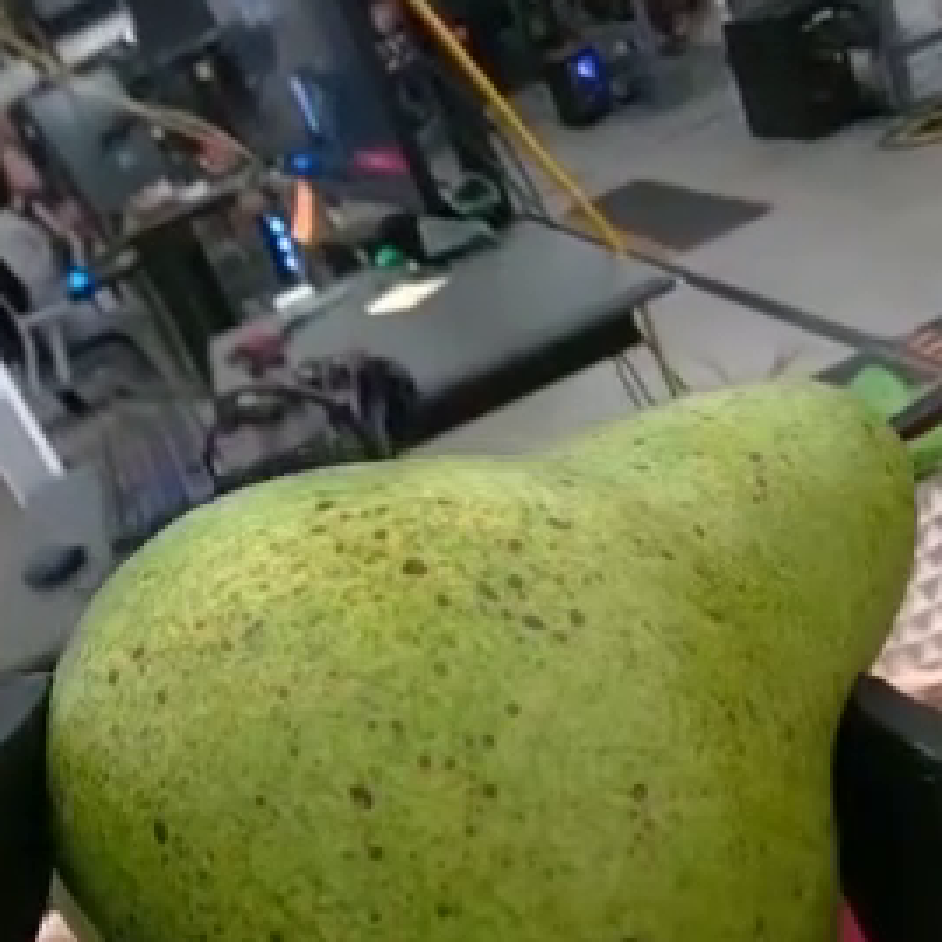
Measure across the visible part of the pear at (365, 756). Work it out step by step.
Physical size: about 6.5 cm
Endpoints: (47, 756), (835, 756)
Size in pixels = 835 - 47 = 788 px
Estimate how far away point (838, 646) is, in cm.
10.3
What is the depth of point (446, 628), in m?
0.084
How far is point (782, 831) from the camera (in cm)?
8.7
